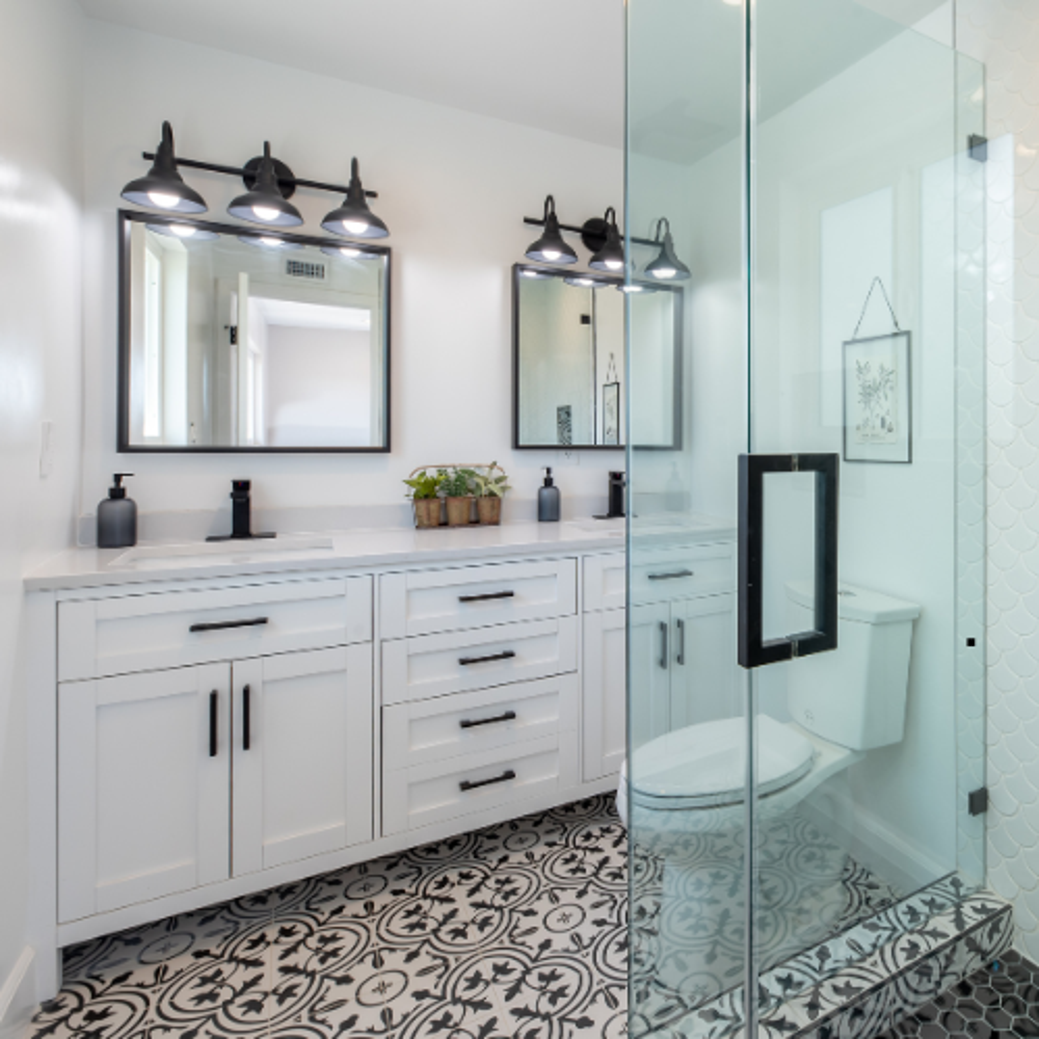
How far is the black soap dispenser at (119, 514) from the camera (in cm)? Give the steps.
Opposite edges: (116, 472), (116, 547)
True span ≈ 21.3 cm
Apparent span = 547 - 472 = 75 px
Focal length ≈ 640 px
Depth = focal length × true span / apparent span = 640 × 21.3 / 75 = 181.8 cm
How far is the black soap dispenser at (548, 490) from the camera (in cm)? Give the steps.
Opposite edges: (549, 466), (549, 521)
True span ≈ 21.2 cm
Apparent span = 521 - 466 = 55 px
Depth = focal length × true span / apparent span = 640 × 21.2 / 55 = 246.7 cm
